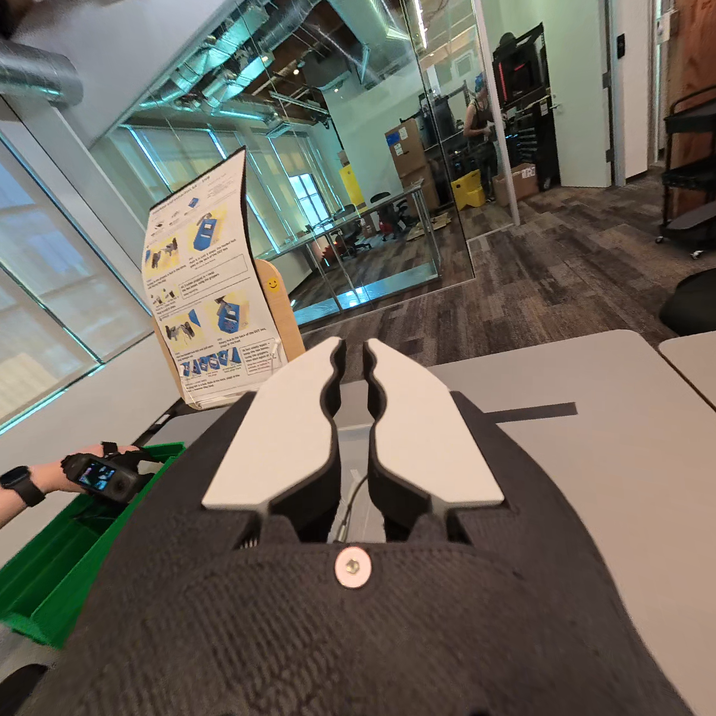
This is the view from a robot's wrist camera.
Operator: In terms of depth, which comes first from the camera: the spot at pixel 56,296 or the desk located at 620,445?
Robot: the desk located at 620,445
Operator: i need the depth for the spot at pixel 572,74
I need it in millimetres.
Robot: about 3089 millimetres
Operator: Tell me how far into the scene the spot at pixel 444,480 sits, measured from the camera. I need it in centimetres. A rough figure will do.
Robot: about 7 centimetres
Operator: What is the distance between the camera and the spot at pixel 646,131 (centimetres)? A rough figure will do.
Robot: about 278 centimetres
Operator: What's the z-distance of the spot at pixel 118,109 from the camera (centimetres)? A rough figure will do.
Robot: about 251 centimetres
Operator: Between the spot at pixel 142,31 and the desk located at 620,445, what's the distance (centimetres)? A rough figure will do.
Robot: about 358 centimetres
